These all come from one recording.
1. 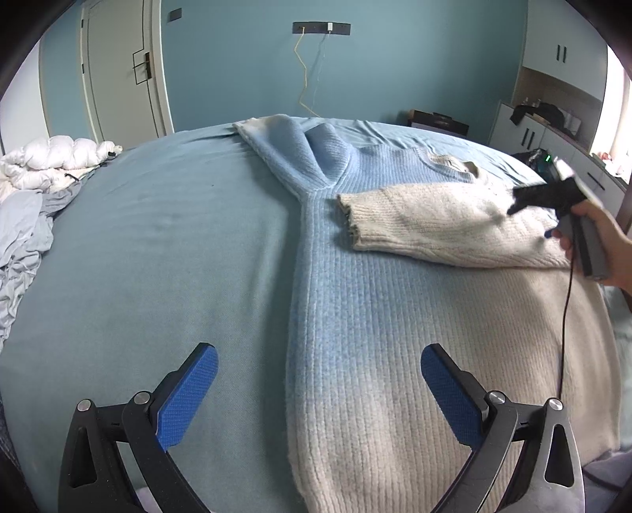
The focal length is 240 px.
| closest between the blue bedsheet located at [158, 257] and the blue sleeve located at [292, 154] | blue bedsheet |
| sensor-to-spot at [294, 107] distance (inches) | 50.0 |
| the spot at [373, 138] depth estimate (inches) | 22.4 |
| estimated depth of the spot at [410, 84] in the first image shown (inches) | 45.5 |
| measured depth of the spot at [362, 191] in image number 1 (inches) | 14.4 |
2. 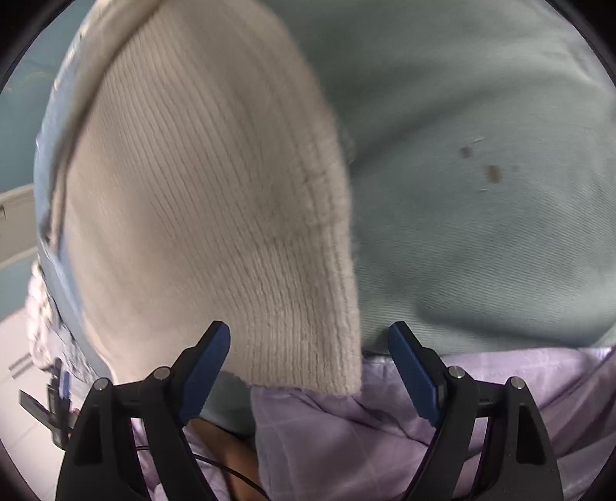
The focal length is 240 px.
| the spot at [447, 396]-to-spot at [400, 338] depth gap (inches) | 1.2 |
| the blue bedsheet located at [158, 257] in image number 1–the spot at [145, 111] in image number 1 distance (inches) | 64.1 |
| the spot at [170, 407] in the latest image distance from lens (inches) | 2.1 |
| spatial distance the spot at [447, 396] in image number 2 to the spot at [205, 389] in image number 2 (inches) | 3.3 |
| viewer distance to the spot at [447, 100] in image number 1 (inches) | 47.5 |
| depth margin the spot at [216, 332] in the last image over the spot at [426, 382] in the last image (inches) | 1.1 |
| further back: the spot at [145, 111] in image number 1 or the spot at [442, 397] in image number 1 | spot at [145, 111] in image number 1 |
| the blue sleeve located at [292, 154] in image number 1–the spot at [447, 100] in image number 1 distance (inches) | 61.8 |
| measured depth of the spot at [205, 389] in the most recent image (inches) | 2.9 |
